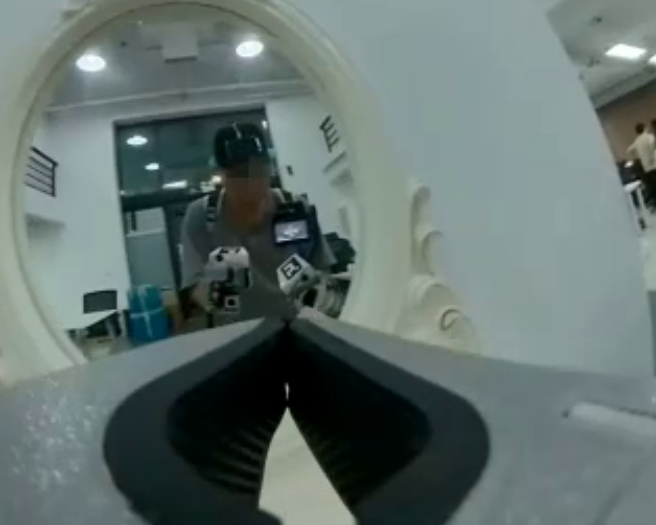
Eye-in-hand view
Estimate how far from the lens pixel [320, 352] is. Approx. 3.8 inches.
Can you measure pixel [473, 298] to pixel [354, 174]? Approx. 11.0 inches.
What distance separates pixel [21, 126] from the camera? Approx. 10.1 inches.
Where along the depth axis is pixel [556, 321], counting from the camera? Approx. 22.4 inches.
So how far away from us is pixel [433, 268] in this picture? Approx. 16.9 inches.
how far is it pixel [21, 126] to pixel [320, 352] Approx. 17.5 inches.
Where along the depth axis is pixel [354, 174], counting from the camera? Approx. 15.8 inches.
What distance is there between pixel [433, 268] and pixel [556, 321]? Approx. 13.7 inches.
